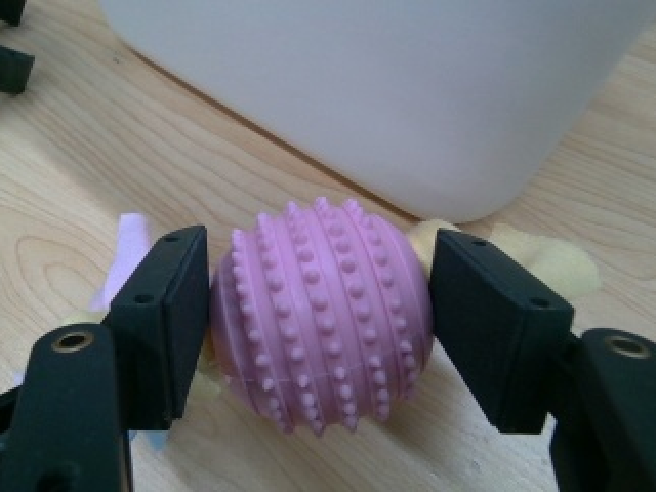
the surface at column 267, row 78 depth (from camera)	18 cm
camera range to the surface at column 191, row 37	19 cm
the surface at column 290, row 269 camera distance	9 cm
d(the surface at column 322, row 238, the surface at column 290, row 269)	1 cm
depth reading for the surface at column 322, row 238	10 cm
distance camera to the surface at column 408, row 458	15 cm
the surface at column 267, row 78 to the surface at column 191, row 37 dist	5 cm
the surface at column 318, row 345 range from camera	9 cm
